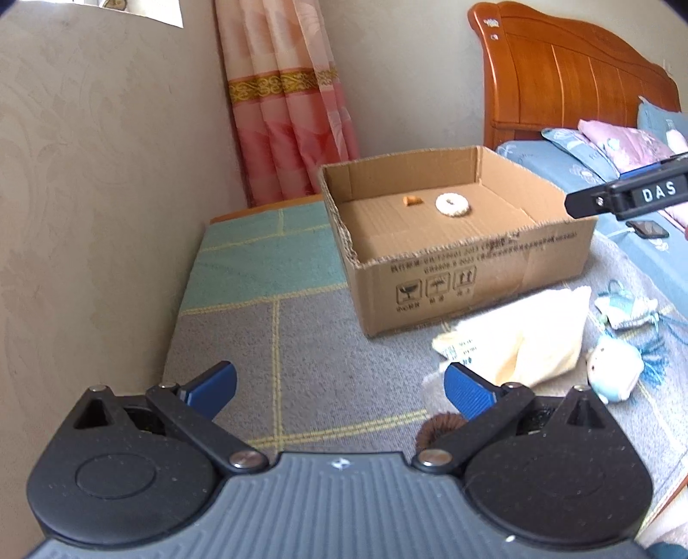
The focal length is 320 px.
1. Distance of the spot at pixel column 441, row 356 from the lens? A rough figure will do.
~24 cm.
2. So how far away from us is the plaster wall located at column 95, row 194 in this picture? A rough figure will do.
~20 cm.
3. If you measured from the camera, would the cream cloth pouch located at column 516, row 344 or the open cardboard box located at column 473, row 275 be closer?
The cream cloth pouch.
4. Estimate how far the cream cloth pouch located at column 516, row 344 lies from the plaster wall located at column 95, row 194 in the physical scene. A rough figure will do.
~34 cm.
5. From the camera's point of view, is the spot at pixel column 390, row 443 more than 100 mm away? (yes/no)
Yes.
